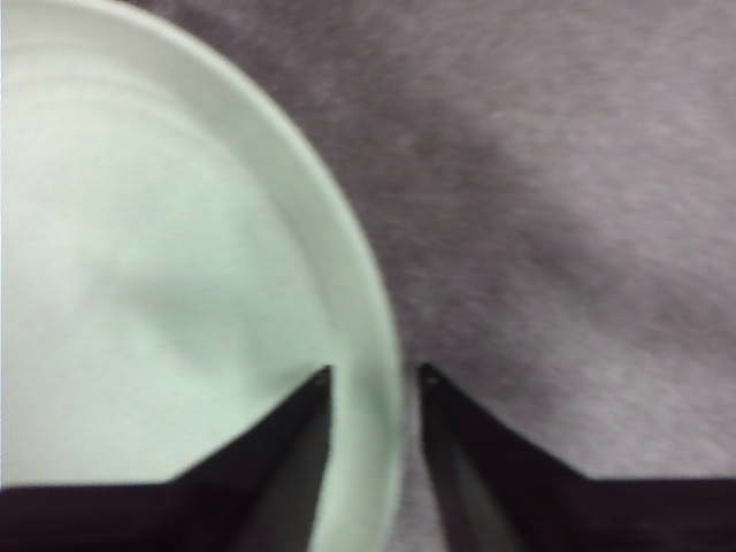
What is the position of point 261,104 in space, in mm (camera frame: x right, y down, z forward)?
(-28, -42, 126)

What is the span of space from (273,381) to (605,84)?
0.12m

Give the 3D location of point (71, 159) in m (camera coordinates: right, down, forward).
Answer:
(-0.094, -0.036, 0.163)

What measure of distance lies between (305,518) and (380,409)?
0.03m

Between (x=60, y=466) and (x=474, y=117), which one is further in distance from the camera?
(x=60, y=466)

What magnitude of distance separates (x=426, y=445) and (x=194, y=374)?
7.8 cm

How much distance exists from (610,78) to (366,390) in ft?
0.32

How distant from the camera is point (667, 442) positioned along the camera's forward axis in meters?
0.14

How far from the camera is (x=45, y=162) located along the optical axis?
6.49 inches

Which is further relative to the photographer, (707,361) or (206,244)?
(206,244)

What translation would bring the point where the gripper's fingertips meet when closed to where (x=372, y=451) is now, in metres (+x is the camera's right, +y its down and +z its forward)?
(-0.001, 0.017, -0.003)

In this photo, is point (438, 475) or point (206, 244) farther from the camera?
point (206, 244)

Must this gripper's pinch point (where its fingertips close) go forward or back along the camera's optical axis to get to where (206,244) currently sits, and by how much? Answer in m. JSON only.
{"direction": "forward", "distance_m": 0.020}

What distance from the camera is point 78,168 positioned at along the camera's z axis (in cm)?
16.2

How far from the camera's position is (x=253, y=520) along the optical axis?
73 mm

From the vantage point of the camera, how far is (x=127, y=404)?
16.7 cm

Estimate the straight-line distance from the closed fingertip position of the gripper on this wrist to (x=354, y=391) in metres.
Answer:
0.008

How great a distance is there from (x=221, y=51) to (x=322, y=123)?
36mm

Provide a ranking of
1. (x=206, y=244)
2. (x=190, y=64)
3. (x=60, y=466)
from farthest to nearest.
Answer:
1. (x=60, y=466)
2. (x=206, y=244)
3. (x=190, y=64)

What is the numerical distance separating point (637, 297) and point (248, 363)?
4.26 inches

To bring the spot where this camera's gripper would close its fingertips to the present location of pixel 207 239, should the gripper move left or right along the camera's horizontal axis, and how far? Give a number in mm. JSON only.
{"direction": "left", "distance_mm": 49}

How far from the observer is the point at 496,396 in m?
0.14

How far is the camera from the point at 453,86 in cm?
13.7

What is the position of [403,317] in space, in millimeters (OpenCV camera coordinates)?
(7, 12, 147)

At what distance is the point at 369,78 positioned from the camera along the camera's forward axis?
0.462ft

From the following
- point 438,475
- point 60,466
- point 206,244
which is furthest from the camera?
point 60,466

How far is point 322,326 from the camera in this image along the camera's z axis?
14.5cm
